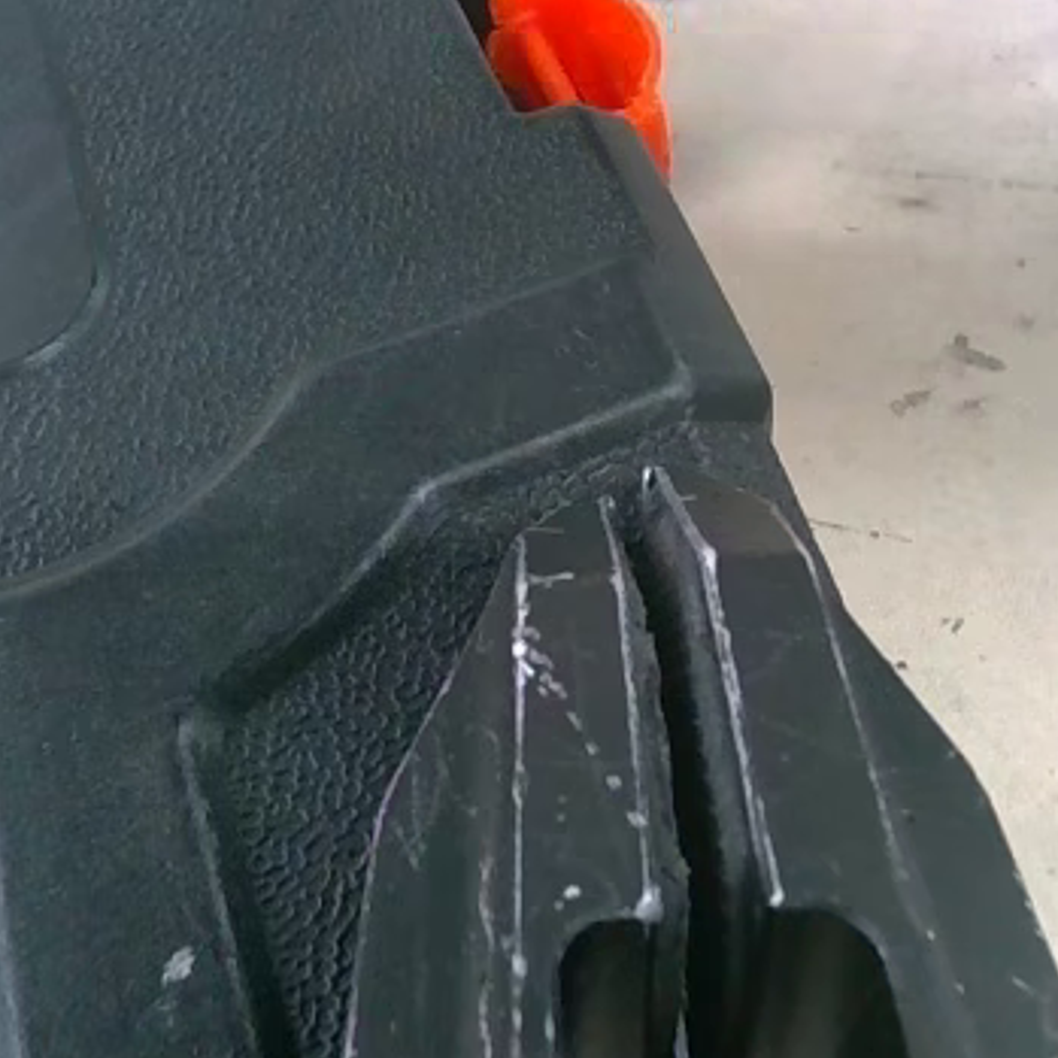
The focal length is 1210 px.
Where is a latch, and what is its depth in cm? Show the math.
Location: (571, 43)
Edges: (488, 5), (664, 87)
Span in the image = √((664 − 488)² + (87 − 5)²) = 194 px
True span ≈ 2.3 cm
Distance = focal length × true span ÷ span in the image = 1210 × 2.3 ÷ 194 = 14.3 cm
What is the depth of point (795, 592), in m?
0.07
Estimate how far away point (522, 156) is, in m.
0.12
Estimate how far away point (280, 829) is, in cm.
8.8
